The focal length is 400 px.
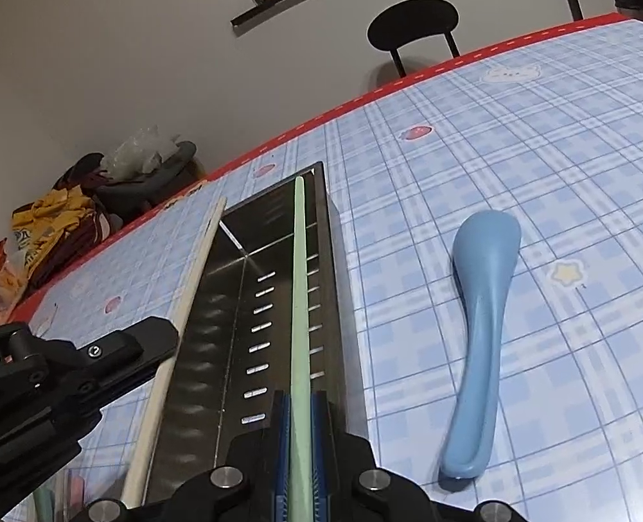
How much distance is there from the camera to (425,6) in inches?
32.00

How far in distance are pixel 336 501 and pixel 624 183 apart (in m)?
0.22

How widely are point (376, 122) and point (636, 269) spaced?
300 mm

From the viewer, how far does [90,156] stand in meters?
1.10

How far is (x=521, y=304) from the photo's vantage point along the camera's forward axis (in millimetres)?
161

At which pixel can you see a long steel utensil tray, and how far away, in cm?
[230,348], 23.0 cm

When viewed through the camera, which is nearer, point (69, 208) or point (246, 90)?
point (69, 208)

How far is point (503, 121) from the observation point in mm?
280

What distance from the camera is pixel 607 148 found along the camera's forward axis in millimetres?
202

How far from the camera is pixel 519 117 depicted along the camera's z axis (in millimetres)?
274

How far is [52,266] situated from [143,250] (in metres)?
0.50

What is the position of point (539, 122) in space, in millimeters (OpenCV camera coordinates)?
(167, -109, 256)

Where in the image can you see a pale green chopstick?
(299, 284)

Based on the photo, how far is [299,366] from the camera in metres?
0.13

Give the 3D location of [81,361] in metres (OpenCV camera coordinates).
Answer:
(-0.084, 0.034, 0.117)

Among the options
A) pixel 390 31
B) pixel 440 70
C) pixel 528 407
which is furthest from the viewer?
pixel 390 31

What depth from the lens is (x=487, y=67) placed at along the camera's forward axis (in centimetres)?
37.8

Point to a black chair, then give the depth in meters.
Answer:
(413, 24), 0.858 meters

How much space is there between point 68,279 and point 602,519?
2.365 feet

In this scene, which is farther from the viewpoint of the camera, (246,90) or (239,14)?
(246,90)

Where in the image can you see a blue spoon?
(484, 336)
